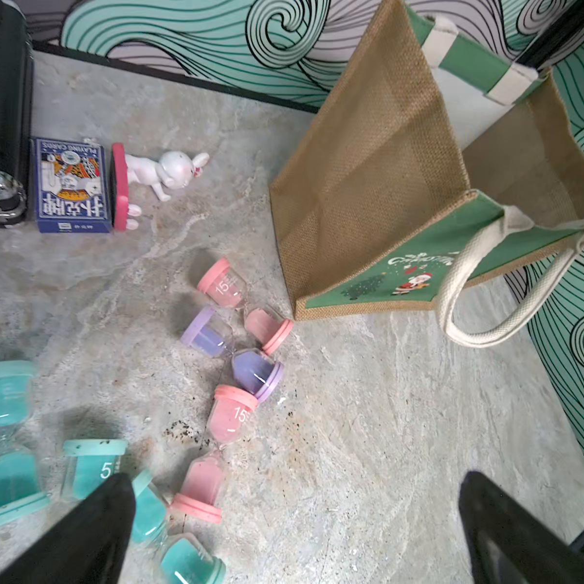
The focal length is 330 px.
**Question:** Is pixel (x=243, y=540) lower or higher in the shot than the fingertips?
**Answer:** In the shot, pixel (x=243, y=540) appears lower than the fingertips.

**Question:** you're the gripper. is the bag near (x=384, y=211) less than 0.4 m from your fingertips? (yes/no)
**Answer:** Yes

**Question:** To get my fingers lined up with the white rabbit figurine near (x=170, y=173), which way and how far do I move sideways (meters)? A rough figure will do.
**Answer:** I'd say 0.13 m left.

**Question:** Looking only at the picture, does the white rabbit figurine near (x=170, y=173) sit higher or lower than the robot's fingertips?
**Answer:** In the picture, the white rabbit figurine near (x=170, y=173) appears higher than the robot's fingertips.

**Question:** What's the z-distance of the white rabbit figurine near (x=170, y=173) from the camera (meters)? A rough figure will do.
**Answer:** Depth: 0.35 m.

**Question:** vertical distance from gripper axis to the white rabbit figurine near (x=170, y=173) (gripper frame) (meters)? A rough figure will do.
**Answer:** Moving 0.04 m up aligns it.

